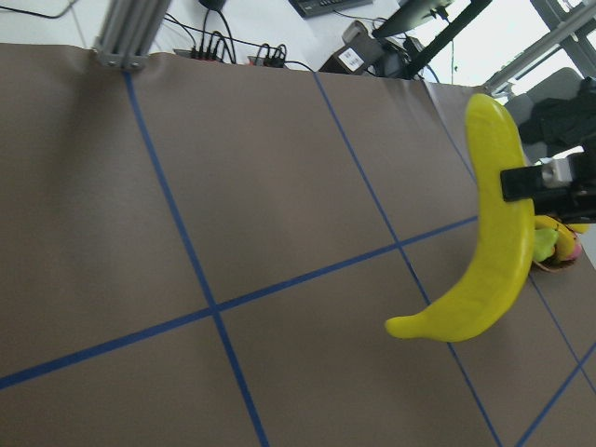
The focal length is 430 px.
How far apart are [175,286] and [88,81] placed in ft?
0.987

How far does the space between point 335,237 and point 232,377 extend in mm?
295

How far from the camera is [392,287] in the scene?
73.7 cm

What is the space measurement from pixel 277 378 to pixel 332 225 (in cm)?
27.5

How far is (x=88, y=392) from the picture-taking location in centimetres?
41.9

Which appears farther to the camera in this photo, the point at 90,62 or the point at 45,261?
the point at 90,62

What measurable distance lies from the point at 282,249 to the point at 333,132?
307mm

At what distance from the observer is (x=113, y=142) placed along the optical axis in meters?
0.555

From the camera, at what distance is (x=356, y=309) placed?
667mm

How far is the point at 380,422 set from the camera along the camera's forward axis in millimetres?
601

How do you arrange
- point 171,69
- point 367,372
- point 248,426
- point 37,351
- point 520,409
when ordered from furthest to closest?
point 520,409
point 171,69
point 367,372
point 248,426
point 37,351

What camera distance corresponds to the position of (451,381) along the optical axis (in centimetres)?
71.7

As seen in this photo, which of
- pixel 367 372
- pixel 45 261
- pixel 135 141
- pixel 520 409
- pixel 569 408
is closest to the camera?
pixel 45 261

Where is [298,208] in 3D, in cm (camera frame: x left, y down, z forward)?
(-0.1, -2.8, 69.4)

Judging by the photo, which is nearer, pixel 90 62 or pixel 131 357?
pixel 131 357

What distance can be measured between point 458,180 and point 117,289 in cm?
83.2

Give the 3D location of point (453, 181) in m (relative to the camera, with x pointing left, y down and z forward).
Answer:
(-0.370, -0.105, 1.027)

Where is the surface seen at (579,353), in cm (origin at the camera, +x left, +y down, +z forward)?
(-66.1, 30.1, 101.0)

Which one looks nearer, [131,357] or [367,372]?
[131,357]

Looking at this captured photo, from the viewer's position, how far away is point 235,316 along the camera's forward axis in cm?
54.6

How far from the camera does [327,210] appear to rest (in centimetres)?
72.9

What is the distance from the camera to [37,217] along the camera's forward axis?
1.520 ft

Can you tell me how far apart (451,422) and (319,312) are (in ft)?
0.923
